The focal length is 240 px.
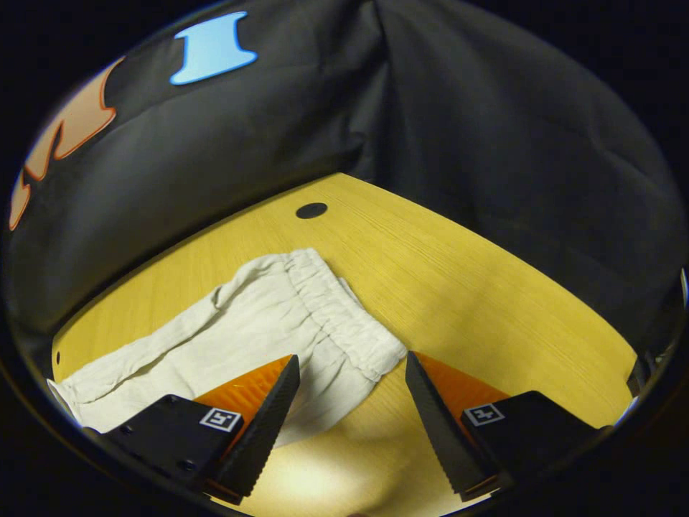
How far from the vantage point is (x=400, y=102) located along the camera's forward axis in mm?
501

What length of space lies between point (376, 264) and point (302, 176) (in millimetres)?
322

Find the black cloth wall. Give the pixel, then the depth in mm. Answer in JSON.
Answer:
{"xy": [462, 129], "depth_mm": 463}

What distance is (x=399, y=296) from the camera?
0.208 meters

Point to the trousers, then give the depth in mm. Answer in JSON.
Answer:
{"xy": [232, 337], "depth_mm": 178}

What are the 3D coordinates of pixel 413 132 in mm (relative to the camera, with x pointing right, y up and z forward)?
(197, 417, 555)

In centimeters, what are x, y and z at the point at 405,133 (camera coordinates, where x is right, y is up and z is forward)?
(17.5, 41.4, 56.4)

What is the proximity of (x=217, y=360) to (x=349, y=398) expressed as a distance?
0.389 ft

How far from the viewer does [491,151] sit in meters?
0.433

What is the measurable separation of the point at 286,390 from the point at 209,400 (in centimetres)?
4.3

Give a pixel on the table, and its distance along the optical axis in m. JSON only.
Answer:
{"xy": [462, 273], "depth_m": 0.221}

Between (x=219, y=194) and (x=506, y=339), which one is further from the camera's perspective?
(x=219, y=194)

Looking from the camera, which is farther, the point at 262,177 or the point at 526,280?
the point at 262,177

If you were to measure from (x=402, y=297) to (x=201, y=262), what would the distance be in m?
0.298

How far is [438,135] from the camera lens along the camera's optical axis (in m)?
0.520

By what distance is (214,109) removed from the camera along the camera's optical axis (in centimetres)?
25.6

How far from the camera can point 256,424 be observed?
2.44 inches

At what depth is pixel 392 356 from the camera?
144 millimetres

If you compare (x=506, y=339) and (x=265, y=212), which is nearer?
(x=506, y=339)

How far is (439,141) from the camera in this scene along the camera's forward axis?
52.8cm
